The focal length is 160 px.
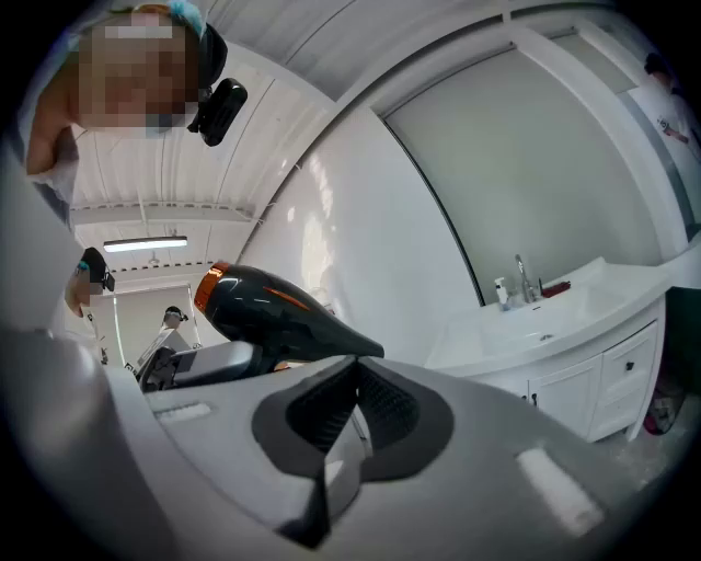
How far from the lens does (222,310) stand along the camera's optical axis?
0.139m

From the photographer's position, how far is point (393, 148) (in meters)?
1.021

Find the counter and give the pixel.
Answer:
(569, 311)

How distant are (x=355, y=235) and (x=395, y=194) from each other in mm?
441

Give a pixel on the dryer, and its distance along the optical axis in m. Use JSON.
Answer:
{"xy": [274, 307], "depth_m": 0.158}

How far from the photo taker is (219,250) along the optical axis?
2.915m

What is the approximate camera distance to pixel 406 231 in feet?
3.424

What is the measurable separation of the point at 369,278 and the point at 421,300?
417mm

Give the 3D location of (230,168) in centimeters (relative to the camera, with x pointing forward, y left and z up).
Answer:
(145.7, 142.0, 128.1)

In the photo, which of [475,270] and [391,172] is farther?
[391,172]

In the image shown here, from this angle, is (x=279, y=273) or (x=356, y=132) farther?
(x=279, y=273)

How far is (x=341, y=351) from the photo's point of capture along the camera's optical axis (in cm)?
20.3

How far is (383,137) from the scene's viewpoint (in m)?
1.052

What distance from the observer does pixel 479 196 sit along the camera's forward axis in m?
0.853

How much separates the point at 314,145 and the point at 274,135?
45.7 cm

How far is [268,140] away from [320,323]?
6.973 ft

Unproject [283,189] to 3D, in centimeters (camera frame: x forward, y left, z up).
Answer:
(196.9, 92.7, 119.4)

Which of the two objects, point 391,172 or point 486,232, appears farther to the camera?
point 391,172

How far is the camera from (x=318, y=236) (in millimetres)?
1587
